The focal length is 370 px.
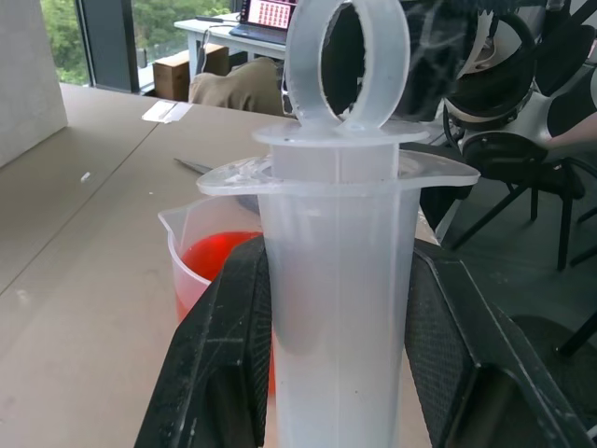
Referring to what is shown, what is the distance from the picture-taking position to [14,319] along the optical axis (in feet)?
0.833

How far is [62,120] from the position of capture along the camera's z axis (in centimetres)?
48.0

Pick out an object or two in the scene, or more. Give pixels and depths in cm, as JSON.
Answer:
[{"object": "barrel", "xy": [340, 281], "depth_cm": 7.8}]

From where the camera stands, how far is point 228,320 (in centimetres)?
6.5

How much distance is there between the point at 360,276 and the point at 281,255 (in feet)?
0.059

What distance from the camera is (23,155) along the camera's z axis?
0.425 meters

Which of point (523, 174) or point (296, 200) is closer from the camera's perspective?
point (296, 200)

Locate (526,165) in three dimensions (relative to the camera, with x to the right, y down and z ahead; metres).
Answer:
(0.176, -0.047, 0.280)

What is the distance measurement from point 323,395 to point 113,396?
191mm

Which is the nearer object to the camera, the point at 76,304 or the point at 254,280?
the point at 254,280

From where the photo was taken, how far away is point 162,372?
0.060 metres

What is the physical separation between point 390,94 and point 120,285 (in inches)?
11.32

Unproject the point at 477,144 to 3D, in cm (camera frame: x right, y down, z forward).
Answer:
(13.7, -6.4, 28.0)

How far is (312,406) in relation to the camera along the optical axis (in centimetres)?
9.1

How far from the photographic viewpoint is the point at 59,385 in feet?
0.732

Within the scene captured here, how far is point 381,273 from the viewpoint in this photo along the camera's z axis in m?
0.079

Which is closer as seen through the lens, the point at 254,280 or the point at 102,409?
the point at 254,280

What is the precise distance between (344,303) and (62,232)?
1.127 ft
